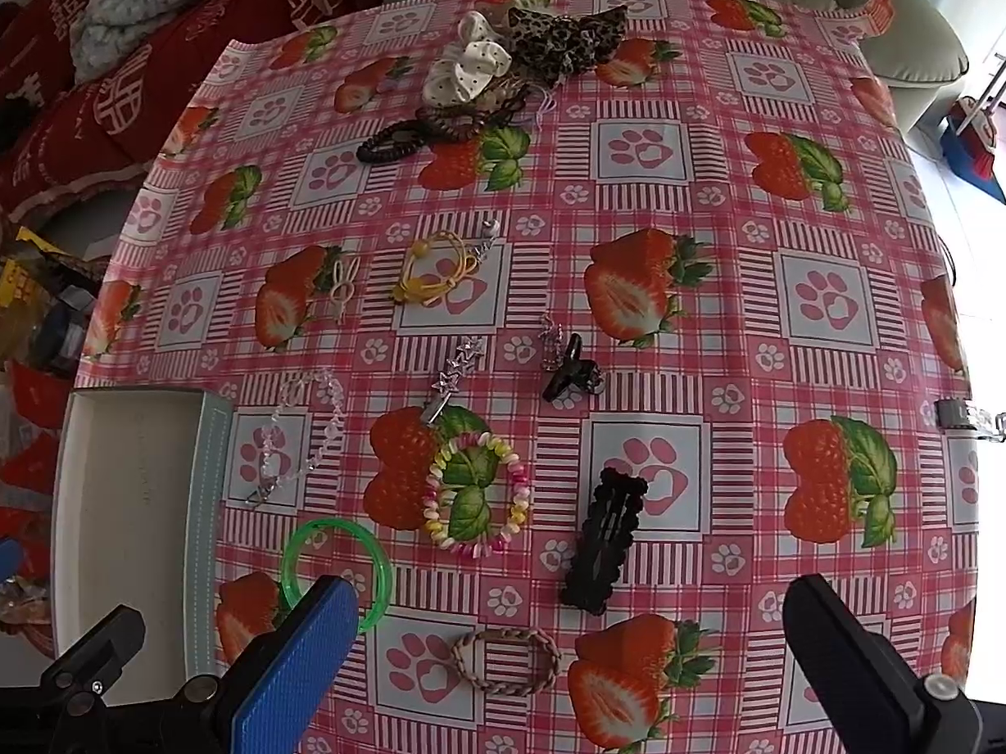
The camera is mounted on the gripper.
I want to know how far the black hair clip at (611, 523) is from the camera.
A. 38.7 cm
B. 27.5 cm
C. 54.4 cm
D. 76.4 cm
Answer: B. 27.5 cm
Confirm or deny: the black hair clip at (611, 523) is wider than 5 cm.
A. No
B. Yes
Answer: A. No
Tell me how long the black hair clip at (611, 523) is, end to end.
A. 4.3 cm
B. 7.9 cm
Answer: B. 7.9 cm
